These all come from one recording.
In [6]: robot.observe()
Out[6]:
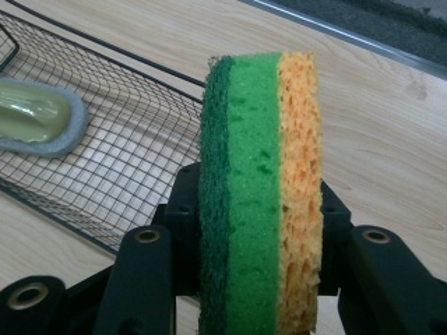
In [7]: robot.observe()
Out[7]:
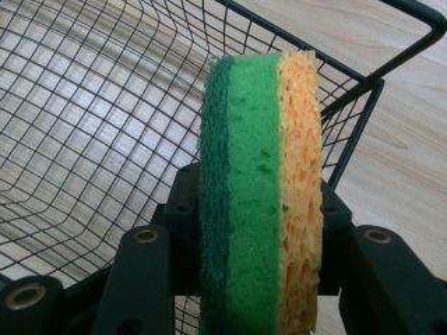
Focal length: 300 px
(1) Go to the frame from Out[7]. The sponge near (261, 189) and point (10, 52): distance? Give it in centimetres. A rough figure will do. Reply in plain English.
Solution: The actual distance between the sponge near (261, 189) and point (10, 52) is close to 22 cm.
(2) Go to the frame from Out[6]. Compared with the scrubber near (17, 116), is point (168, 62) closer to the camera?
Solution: no
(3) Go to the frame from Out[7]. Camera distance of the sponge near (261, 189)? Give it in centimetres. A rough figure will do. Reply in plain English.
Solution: The sponge near (261, 189) has a depth from the camera of 6 cm.
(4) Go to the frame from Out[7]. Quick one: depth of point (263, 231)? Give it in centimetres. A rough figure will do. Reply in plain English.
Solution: The distance from the camera to point (263, 231) is 6 cm.
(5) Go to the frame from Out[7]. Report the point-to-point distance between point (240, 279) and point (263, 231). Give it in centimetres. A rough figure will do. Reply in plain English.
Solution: The segment joining point (240, 279) and point (263, 231) has a length of 1 cm.
